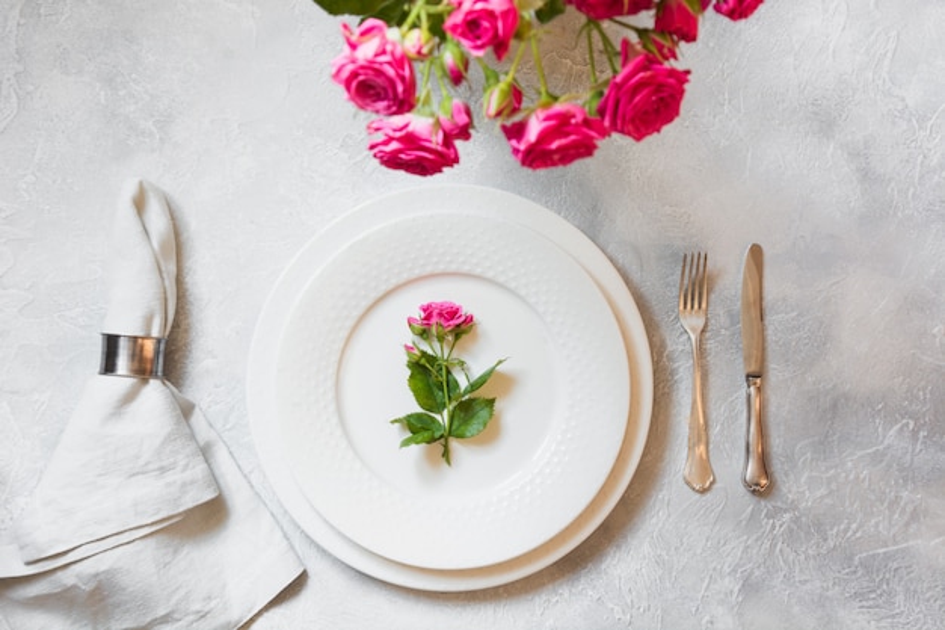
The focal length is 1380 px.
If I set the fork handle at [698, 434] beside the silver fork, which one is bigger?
the silver fork
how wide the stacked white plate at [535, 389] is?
~29.9 centimetres
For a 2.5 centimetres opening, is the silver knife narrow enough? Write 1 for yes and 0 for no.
1
